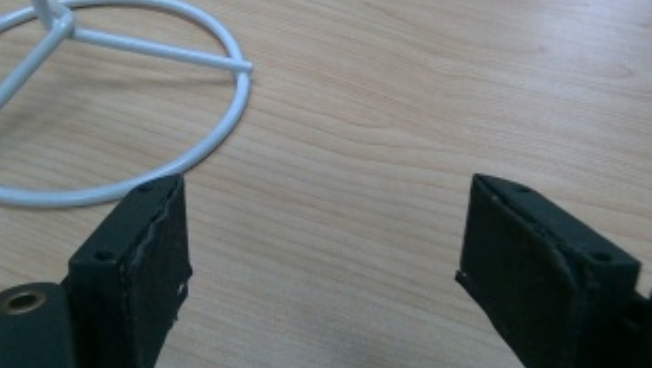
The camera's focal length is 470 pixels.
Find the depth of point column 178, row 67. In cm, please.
20.5 cm
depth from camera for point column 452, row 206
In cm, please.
17.3 cm
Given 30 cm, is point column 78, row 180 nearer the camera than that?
yep
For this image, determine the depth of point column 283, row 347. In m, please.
0.132 m
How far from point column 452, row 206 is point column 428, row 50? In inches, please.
3.8 in
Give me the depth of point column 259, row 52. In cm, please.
21.9 cm
